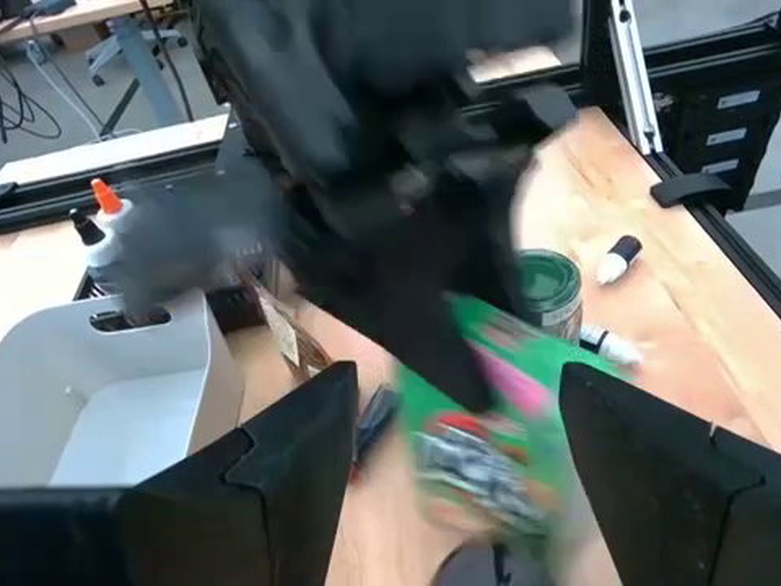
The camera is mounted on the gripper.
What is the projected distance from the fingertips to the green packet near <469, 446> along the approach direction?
~0.069 m

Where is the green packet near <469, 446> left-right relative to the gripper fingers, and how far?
0.010 m to the right

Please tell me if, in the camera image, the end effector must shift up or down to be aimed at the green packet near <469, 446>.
Down

